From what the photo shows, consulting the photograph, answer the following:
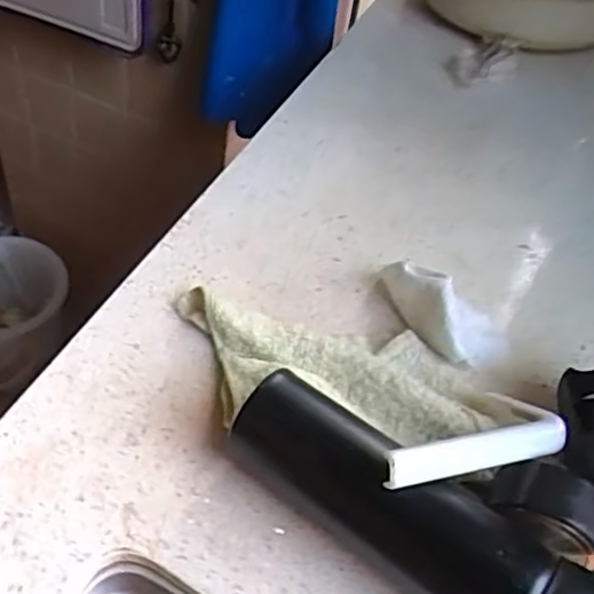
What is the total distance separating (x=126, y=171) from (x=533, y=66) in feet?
2.140

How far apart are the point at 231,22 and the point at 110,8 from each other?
0.178 m

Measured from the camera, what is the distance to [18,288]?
1384 millimetres

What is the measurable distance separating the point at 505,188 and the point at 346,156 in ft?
0.483

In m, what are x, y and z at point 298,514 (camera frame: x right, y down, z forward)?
(0.000, 0.130, 0.428)

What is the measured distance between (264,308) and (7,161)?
3.060ft

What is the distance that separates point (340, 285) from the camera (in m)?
0.558

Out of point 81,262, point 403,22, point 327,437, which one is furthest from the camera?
point 81,262

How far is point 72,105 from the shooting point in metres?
1.113

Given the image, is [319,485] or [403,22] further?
[403,22]

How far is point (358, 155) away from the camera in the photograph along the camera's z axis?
684 mm

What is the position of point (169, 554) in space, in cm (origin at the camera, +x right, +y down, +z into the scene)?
(-7.3, 14.8, 40.4)

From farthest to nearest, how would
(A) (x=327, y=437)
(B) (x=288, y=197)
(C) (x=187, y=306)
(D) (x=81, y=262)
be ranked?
(D) (x=81, y=262) → (B) (x=288, y=197) → (C) (x=187, y=306) → (A) (x=327, y=437)

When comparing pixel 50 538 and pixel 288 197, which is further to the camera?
pixel 288 197

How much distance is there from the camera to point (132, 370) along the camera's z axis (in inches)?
19.01

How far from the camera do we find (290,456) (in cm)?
40.4

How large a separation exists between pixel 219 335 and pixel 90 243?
891 millimetres

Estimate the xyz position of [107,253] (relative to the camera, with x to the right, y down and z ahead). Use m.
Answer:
(-0.358, -0.082, 1.316)

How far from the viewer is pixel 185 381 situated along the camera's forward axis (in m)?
0.482

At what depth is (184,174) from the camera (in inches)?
44.15

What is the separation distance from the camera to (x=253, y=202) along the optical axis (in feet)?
1.994

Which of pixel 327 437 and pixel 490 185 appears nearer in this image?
pixel 327 437

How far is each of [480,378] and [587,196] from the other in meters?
0.254
